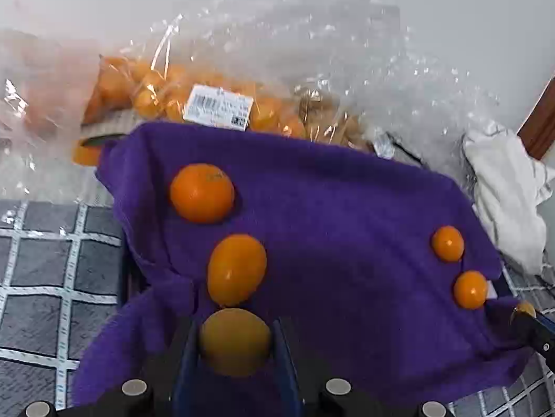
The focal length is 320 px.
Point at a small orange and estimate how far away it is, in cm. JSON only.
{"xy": [200, 189], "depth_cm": 19.4}
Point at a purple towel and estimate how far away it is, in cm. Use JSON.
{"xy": [345, 224], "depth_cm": 25.0}
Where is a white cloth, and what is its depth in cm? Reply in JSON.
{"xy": [497, 186], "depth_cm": 30.4}
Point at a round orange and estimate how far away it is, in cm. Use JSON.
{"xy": [471, 286], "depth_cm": 21.7}
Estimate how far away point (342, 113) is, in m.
0.299
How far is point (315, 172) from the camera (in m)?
0.260
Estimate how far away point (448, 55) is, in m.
0.333
